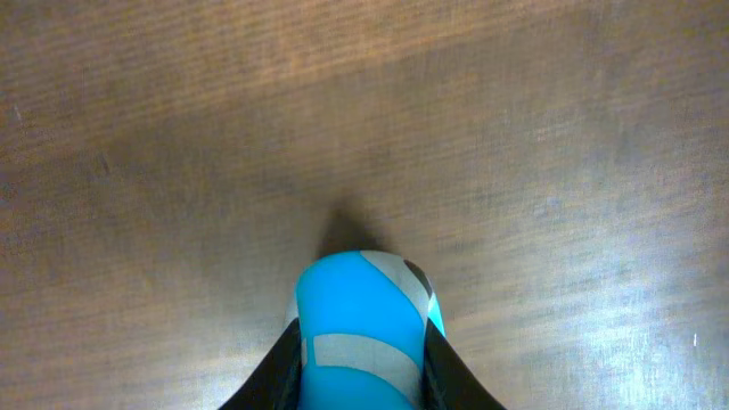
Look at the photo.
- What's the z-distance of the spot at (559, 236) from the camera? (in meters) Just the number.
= 0.115
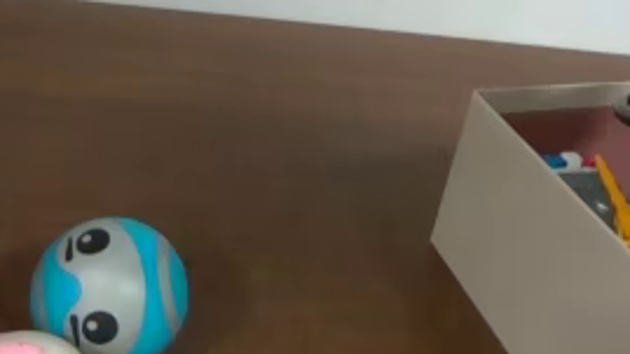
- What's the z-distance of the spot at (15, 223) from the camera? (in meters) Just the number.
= 0.375
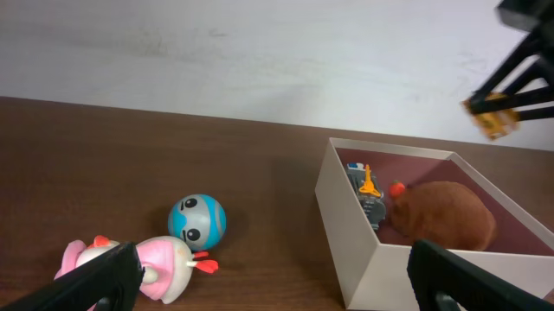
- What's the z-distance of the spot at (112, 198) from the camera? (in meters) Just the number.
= 0.351
